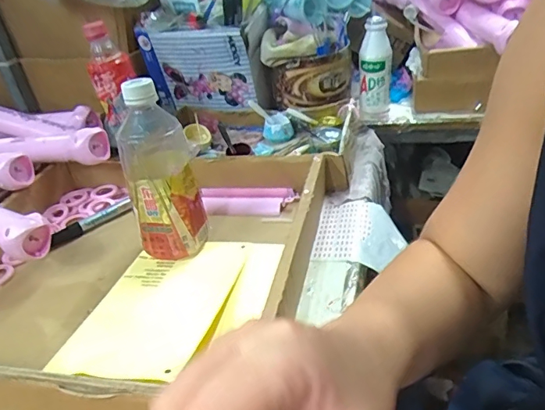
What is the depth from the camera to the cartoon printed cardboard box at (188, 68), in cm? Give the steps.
Edges: (147, 68), (250, 68)
Physical size across the view ≈ 16.3 cm
Apparent size = 250 − 147 = 103 px
Focal length ≈ 470 px
Depth = focal length × physical size / apparent size = 470 × 16.3 / 103 = 74.4 cm
